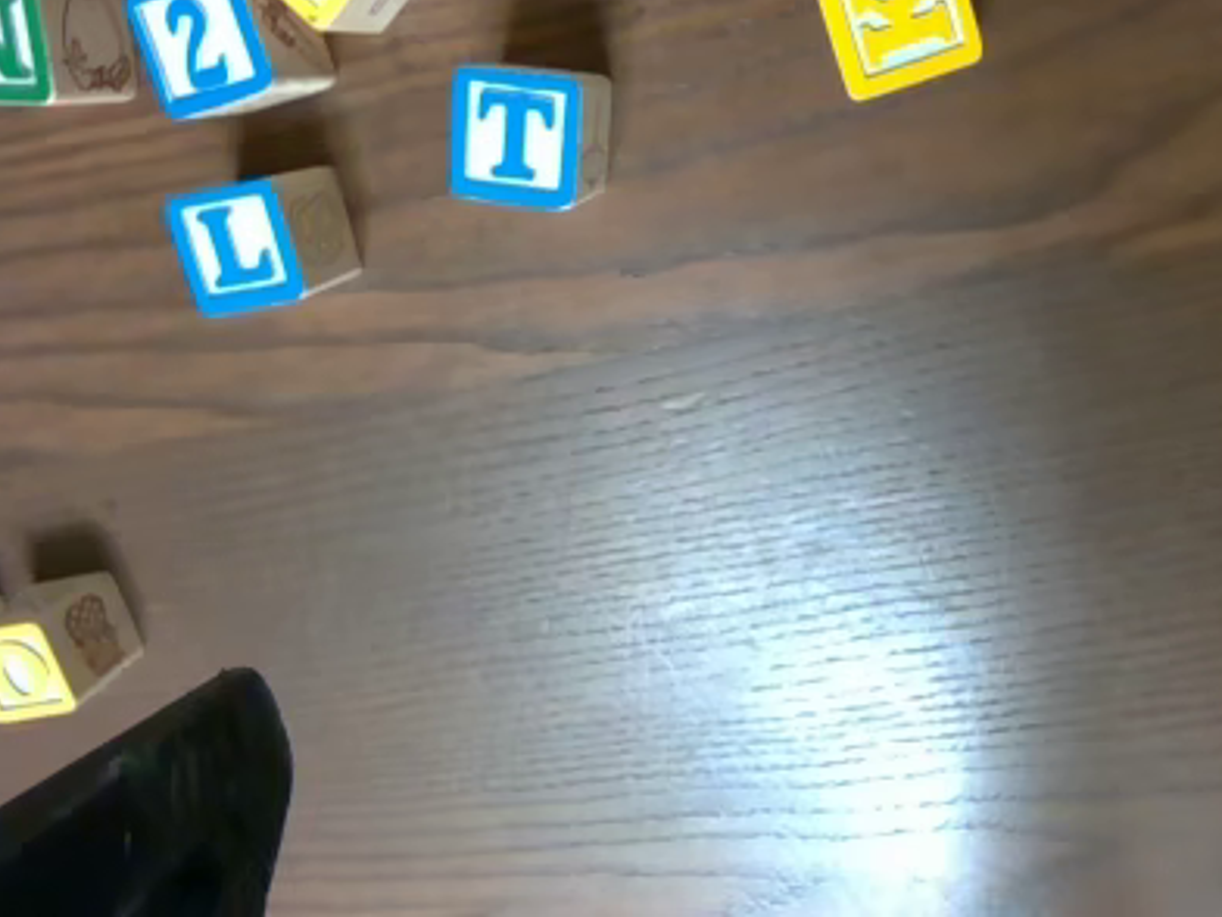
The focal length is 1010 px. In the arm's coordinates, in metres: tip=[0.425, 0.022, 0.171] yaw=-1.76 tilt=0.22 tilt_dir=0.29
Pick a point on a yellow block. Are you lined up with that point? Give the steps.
Yellow block: at (4, 653)
Going straight down, the gripper lands at: (833, 326)
Error right in the image ≈ -0.236 m
Error up in the image ≈ -0.096 m
Image right, in the arm's axes = (cos(yaw), sin(yaw)) = (cos(-1.76), sin(-1.76)) = (-0.188, -0.982)
Image up, in the arm's axes = (-sin(yaw), cos(yaw)) = (0.982, -0.188)
Move = error right · image right + error up · image up = -0.236 · (-0.188, -0.982) + (-0.096) · (0.982, -0.188) = (-0.050, 0.250) m
Goal = tip + move = (0.425, 0.022) + (-0.050, 0.250) = (0.375, 0.272) m
Distance to move = √((-0.050)² + 0.250²) = 0.255 m
Lined up (within 0.02 m)? 0.255 ≥ 0.02, so no
